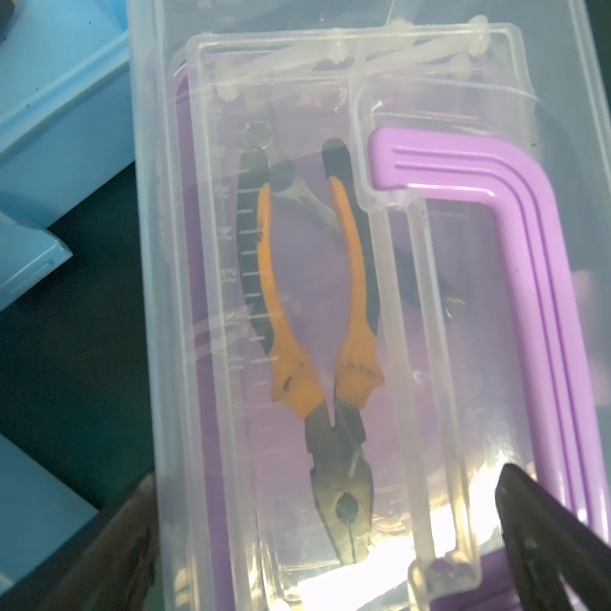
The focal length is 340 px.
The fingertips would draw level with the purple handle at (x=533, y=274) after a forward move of 0.031 metres.
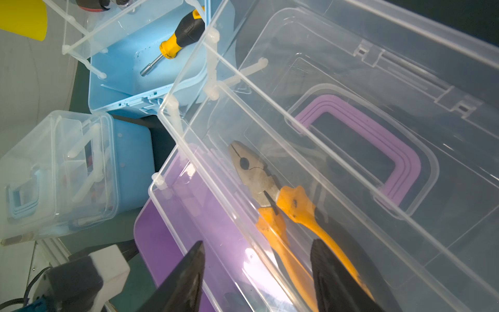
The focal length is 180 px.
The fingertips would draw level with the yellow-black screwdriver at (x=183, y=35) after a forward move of 0.271 metres.
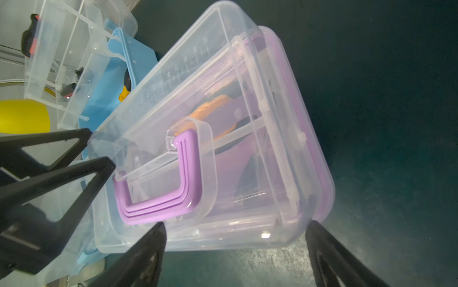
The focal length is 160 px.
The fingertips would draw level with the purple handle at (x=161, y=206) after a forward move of 0.038 metres.
